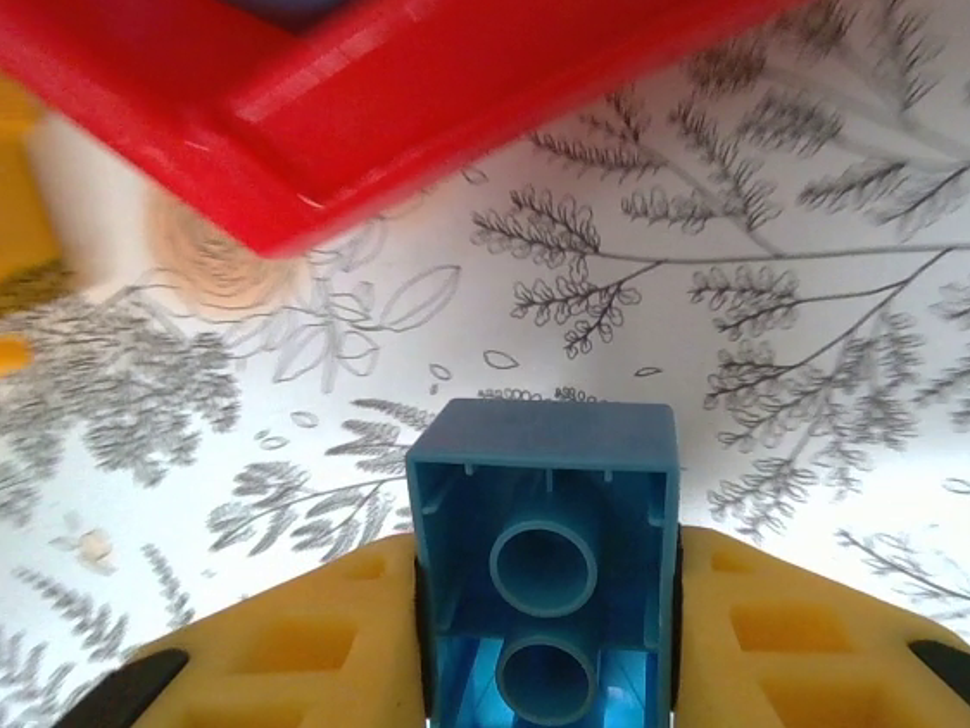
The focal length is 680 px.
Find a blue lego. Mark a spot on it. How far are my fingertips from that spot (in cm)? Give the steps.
Where the fingertips would meet: at (545, 570), depth ~ 9.3 cm
Blue lego: at (544, 502), depth ~ 8.2 cm
Ahead = object depth - fingertip depth = 8.2 - 9.3 = -1.1 cm
Right of the fingertips ~ 0.0 cm
Down from the fingertips ~ -1.2 cm
Total distance = sqrt(ahead**2 + right**2 + down**2) = sqrt((-1.1)**2 + 0.0**2 + (-1.2)**2) = 1.6 cm
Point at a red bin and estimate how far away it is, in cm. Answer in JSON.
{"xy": [506, 21], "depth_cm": 8.6}
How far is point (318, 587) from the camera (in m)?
0.076
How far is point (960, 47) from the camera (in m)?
0.110
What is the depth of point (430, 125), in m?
0.096
